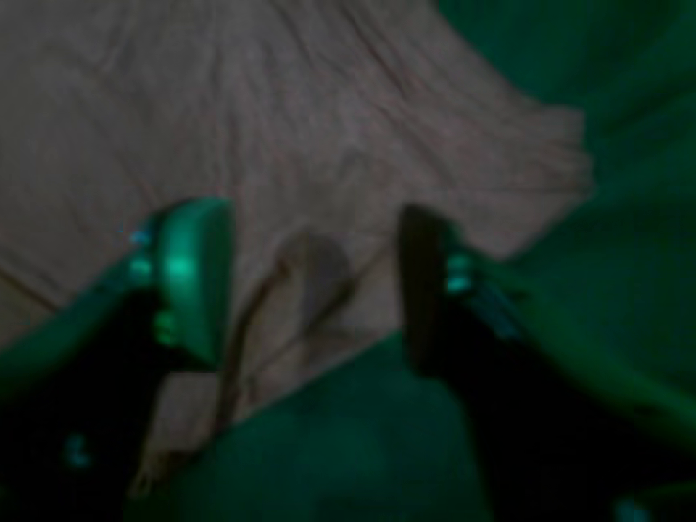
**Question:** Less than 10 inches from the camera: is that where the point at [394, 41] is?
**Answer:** Yes.

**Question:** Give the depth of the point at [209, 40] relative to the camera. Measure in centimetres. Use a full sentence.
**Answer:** Measured from the camera, the point at [209, 40] is 20.9 centimetres away.

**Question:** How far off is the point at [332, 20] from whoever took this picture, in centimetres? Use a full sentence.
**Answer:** Measured from the camera, the point at [332, 20] is 20.6 centimetres away.

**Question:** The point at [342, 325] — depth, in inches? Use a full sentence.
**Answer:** Looking through the camera, the point at [342, 325] is about 8.7 inches away.

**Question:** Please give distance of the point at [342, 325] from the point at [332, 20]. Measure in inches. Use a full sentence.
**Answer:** The point at [332, 20] lies at a distance from the point at [342, 325] of about 6.3 inches.

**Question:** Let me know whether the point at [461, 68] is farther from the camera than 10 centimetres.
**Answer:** Yes.

